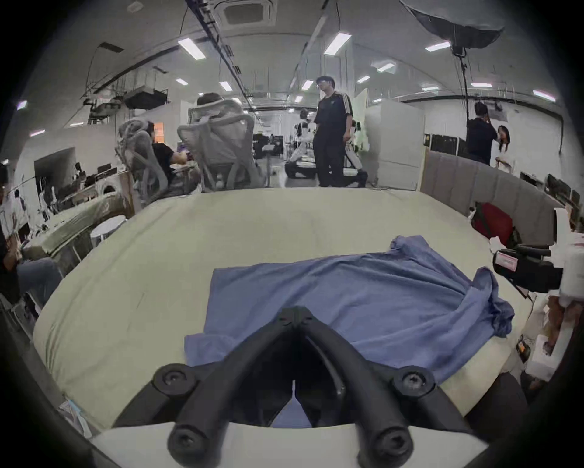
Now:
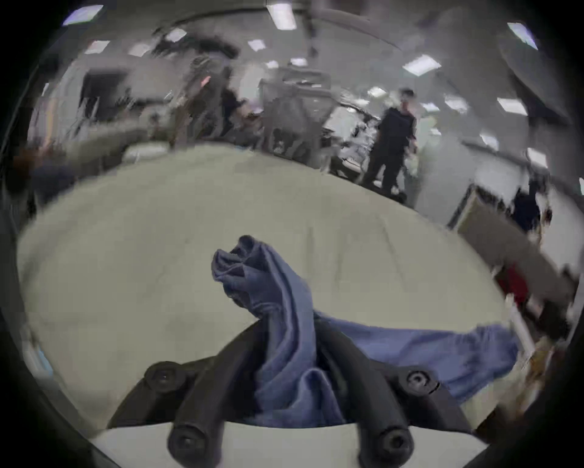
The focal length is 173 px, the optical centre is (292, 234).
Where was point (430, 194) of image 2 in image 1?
[389, 162]
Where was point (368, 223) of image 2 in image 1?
[298, 231]
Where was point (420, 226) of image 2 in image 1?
[367, 207]
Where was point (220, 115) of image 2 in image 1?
[160, 169]
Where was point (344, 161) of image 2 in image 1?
[298, 162]
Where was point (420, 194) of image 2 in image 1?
[379, 167]
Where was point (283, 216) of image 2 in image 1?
[209, 260]
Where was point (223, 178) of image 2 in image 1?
[165, 238]
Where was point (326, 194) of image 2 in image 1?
[258, 217]
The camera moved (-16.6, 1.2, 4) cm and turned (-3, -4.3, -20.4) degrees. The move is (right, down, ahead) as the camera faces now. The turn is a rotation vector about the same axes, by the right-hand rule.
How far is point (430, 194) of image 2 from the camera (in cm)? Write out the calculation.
Same point in image 1: (389, 162)
Lens distortion: too large to triangulate
Depth ≈ 247.0 cm
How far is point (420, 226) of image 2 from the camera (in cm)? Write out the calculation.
Same point in image 1: (367, 207)
Lens distortion: too large to triangulate
Depth ≈ 65.1 cm
